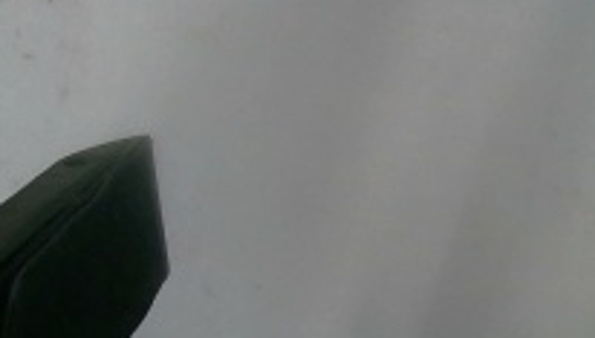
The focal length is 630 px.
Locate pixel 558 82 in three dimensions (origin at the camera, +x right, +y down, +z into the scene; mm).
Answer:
(83, -27, 188)

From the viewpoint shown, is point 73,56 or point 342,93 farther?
point 73,56

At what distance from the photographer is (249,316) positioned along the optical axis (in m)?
0.210

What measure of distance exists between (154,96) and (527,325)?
142mm

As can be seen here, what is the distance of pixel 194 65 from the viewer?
0.214 meters

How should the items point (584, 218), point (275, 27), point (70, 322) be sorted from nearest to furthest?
point (70, 322), point (584, 218), point (275, 27)

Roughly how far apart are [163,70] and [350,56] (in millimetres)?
63

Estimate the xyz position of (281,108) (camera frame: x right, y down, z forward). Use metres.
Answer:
(-0.004, -0.020, 0.208)

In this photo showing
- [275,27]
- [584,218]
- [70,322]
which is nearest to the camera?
[70,322]

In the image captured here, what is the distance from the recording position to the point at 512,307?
0.192 meters

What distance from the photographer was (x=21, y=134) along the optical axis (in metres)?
0.228

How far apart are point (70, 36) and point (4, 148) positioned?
0.045m

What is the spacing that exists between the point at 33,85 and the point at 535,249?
176 millimetres

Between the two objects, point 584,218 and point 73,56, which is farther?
point 73,56

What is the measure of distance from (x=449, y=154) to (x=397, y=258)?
0.037 m

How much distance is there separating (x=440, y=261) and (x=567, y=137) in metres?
0.056

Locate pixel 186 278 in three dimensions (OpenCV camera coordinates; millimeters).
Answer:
(-35, 36, 215)

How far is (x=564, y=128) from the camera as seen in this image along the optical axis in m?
0.188

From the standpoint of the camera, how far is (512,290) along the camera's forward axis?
0.629 feet

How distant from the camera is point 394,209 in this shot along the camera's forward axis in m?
0.200

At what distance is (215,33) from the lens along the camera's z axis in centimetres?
21.3

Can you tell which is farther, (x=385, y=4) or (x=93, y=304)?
(x=385, y=4)

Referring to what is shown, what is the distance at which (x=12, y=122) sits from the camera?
22.8cm
